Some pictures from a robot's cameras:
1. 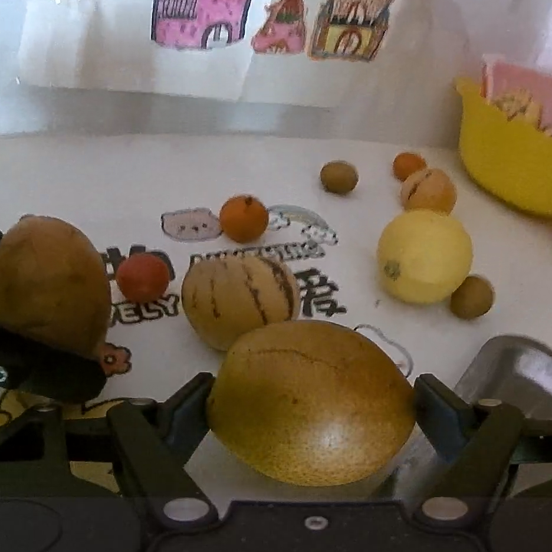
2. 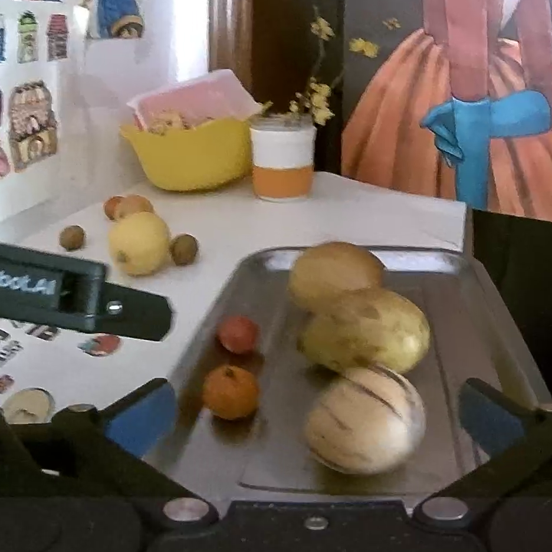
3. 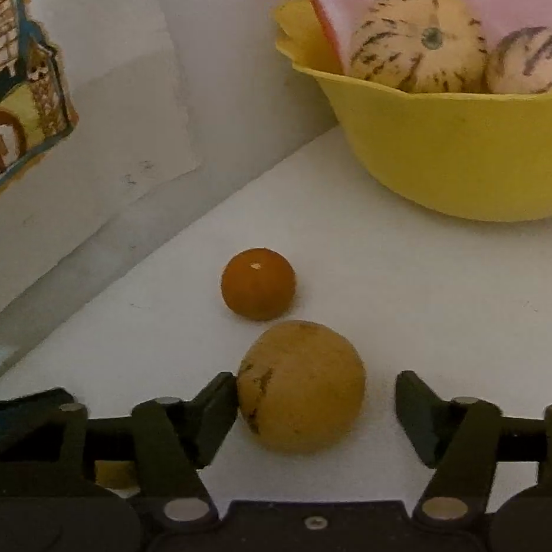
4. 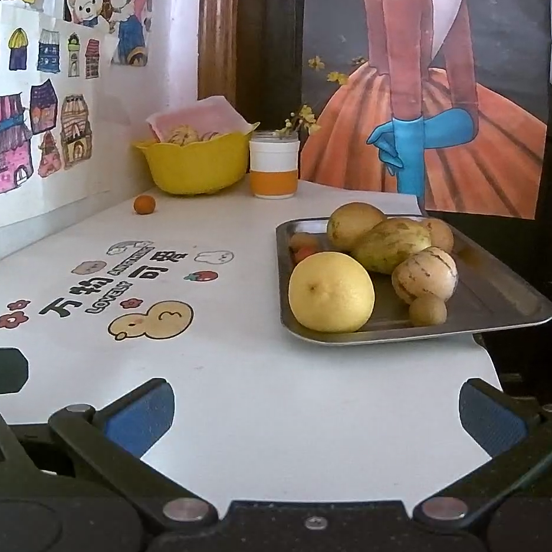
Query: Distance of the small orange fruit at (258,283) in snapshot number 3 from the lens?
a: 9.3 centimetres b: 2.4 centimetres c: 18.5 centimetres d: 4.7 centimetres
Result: c
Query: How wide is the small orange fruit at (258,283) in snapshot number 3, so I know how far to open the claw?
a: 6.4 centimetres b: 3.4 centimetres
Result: b
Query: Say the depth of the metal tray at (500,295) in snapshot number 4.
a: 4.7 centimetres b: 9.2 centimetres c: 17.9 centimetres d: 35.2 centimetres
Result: d
